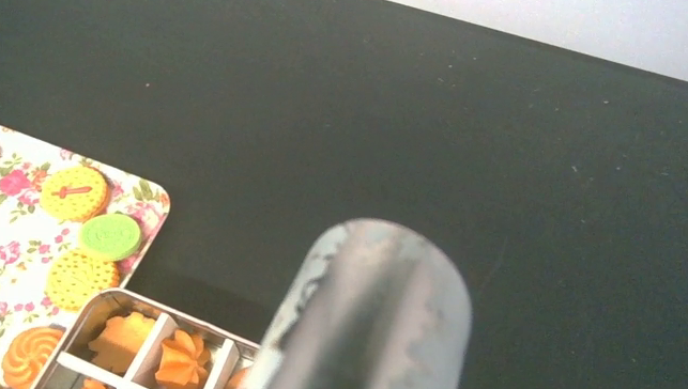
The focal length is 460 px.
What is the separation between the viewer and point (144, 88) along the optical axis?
432 mm

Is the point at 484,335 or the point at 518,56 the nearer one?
the point at 484,335

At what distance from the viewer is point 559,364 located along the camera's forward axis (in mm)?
348

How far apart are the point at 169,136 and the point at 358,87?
19.2cm

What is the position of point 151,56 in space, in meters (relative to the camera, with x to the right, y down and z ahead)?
(-0.197, -0.142, 0.456)

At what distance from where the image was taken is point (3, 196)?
34.9 cm

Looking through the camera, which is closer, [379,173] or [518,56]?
[379,173]

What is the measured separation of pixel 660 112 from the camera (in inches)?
20.04

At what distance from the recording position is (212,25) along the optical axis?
49.1 centimetres

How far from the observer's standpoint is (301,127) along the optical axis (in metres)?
0.432

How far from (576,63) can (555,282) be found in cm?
27.9

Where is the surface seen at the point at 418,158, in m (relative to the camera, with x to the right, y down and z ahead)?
(0.068, -0.033, 0.431)

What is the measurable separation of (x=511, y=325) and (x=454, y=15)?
38.3 cm

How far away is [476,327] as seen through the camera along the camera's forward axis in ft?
1.164

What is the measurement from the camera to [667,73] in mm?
564

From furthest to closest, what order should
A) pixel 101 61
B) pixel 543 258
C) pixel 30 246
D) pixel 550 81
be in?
pixel 550 81, pixel 101 61, pixel 543 258, pixel 30 246

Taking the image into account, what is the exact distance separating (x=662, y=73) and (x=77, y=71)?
2.127 ft

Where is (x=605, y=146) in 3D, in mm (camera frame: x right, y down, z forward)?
(255, -47, 472)

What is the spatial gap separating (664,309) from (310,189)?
0.977ft

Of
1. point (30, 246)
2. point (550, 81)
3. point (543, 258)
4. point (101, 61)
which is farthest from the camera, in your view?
point (550, 81)

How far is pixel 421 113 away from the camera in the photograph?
18.17 inches

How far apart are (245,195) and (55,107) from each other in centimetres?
20.2

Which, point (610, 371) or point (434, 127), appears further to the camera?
point (434, 127)
